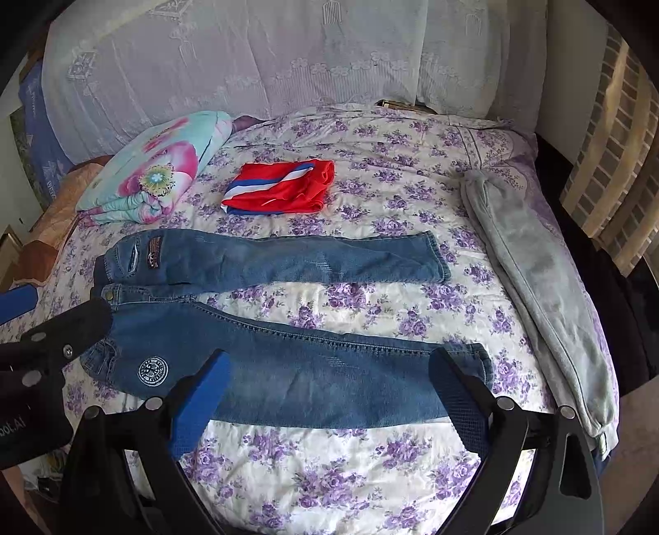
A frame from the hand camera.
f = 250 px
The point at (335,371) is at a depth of 299 mm.
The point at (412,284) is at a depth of 390 mm.
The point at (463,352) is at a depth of 291 mm.
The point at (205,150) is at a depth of 566 mm.
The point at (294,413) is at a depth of 267 mm.
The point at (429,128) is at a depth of 564 mm.
